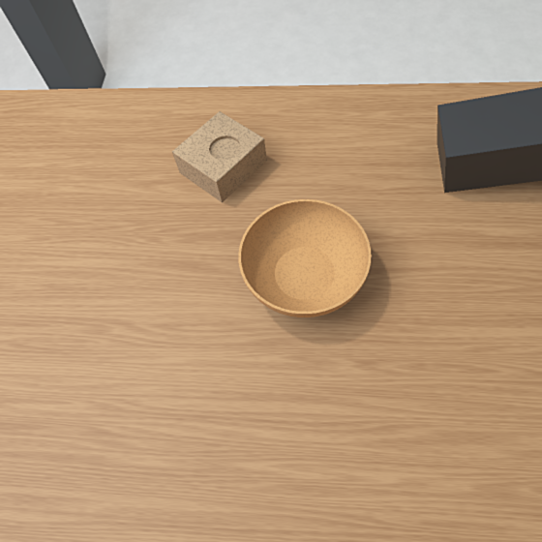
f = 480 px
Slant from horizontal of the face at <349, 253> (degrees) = 43°
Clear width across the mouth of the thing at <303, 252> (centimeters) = 9.5 centimeters
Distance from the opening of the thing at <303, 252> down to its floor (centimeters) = 3.1 centimeters
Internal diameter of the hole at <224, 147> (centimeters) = 2.8 centimeters
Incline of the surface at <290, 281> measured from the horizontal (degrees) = 0°
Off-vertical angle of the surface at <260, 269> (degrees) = 52°
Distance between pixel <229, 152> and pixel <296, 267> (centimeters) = 12.1 centimeters
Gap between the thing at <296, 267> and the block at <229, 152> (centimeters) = 5.4 centimeters
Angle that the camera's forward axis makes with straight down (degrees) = 28°
